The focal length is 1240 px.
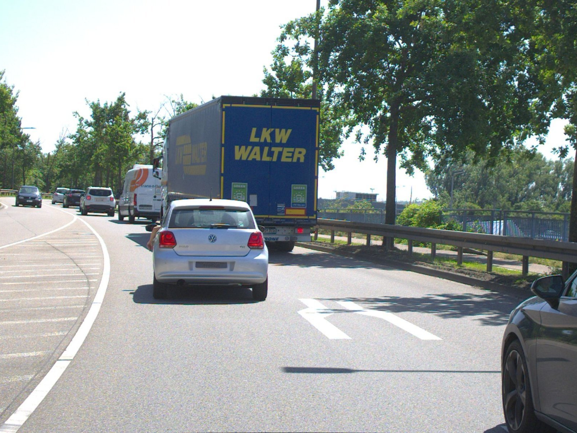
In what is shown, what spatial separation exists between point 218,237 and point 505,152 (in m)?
17.3

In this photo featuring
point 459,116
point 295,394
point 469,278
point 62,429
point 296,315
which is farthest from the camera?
point 459,116

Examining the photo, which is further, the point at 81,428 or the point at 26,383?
the point at 26,383

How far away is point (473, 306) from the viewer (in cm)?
1781

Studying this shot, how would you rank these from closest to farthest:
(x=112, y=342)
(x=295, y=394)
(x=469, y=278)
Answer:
(x=295, y=394) → (x=112, y=342) → (x=469, y=278)

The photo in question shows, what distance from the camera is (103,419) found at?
27.3 feet

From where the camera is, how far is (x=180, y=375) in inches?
408

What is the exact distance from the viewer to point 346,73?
105ft

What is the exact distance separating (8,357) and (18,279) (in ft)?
32.2

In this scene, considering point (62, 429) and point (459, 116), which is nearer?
point (62, 429)

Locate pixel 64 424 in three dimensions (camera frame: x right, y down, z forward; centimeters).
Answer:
(-148, 136, 813)

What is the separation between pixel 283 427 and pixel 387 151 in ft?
78.3

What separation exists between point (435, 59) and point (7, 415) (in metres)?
23.7

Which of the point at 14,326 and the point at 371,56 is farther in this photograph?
the point at 371,56

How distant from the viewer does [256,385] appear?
392 inches

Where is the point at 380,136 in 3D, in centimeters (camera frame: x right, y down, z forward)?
(264, -226, 3544)

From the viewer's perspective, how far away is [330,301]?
18.1 meters

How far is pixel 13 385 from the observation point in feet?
32.1

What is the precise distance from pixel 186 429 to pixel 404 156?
2544 cm

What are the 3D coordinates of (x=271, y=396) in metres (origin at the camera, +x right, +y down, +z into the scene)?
(-0.13, 1.36, 9.40)

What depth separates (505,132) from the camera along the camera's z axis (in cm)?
3250

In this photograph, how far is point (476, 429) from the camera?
8.28 meters

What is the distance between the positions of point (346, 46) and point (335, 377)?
70.6 ft
